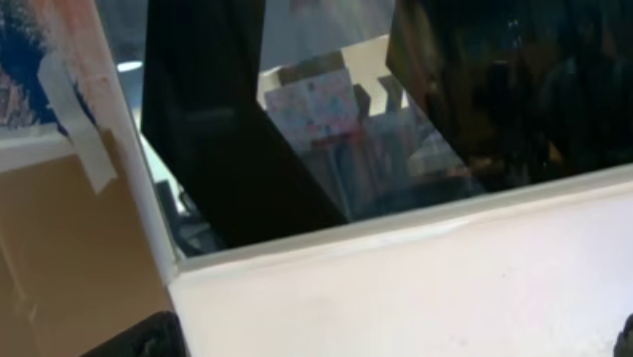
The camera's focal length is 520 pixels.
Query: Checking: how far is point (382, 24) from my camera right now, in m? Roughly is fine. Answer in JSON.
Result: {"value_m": 0.73}
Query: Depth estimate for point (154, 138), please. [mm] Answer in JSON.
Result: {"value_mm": 889}
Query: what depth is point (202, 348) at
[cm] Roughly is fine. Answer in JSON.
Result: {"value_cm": 89}
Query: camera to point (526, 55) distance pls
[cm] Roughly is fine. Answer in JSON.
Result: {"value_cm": 67}
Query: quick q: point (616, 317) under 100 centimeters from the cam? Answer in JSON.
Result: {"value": true}
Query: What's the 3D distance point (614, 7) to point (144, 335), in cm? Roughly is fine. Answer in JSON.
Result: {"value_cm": 72}
